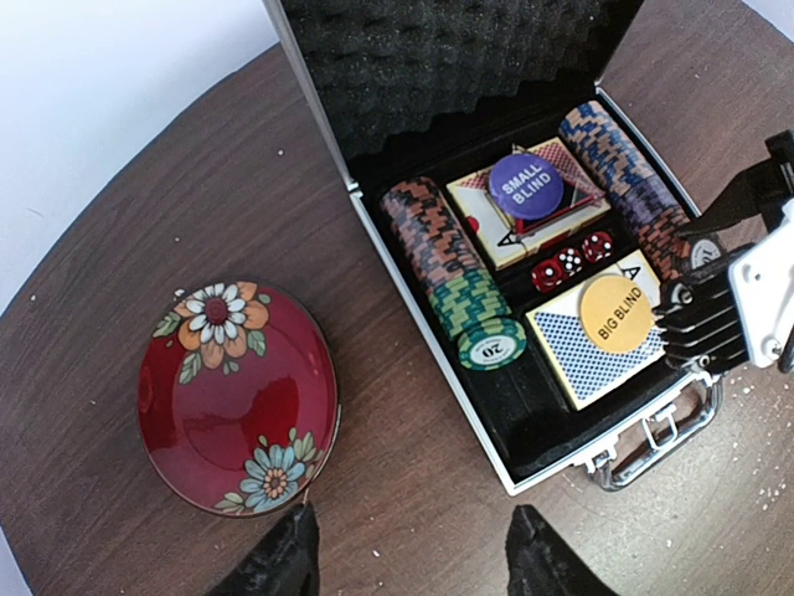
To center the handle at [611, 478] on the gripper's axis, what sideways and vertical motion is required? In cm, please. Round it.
You'd move 12 centimetres to the right and 9 centimetres down.
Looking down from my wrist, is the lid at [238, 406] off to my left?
yes
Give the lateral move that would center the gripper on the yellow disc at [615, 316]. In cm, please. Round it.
12 centimetres to the right or so.
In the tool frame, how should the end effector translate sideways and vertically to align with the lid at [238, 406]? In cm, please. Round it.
To center the lid at [238, 406] on the tool axis, the gripper moves 11 centimetres to the left and 8 centimetres down.
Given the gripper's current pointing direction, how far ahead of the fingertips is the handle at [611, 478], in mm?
Approx. 91 millimetres.
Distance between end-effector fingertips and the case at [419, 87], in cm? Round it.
I estimate 21 centimetres.
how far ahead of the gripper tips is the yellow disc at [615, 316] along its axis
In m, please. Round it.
Approximately 0.14 metres.
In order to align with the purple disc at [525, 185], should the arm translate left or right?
The answer is right.
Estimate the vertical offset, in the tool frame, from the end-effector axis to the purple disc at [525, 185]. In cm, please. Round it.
Move 6 centimetres up.
